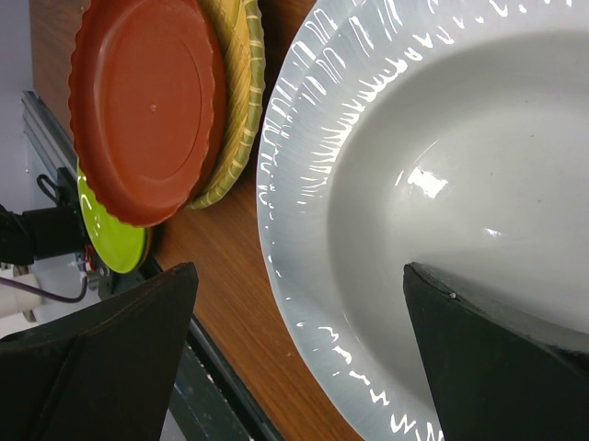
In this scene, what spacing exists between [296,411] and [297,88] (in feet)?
0.705

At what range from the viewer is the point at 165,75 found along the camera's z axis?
0.831ft

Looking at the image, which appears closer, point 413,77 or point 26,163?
point 413,77

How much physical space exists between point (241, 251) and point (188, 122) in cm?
9.6

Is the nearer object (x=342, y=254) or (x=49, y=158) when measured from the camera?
(x=342, y=254)

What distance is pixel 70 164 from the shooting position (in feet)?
1.615

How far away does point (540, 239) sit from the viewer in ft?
0.386

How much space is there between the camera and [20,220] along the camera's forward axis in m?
0.410

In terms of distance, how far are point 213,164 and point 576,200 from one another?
185 mm

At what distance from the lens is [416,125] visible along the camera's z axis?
13.0cm

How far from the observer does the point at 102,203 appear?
28.4 centimetres

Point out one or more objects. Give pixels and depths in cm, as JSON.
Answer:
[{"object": "white plate", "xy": [442, 184], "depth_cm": 13.6}]

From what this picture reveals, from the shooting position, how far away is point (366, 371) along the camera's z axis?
0.151m

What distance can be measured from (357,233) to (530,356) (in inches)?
3.58

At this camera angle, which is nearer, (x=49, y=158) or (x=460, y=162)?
(x=460, y=162)

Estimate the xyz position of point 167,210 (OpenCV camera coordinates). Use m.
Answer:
(-0.096, -0.011, 0.258)

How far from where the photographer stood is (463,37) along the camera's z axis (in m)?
0.105

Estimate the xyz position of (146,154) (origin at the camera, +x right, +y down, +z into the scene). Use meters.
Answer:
(-0.121, -0.056, 0.280)
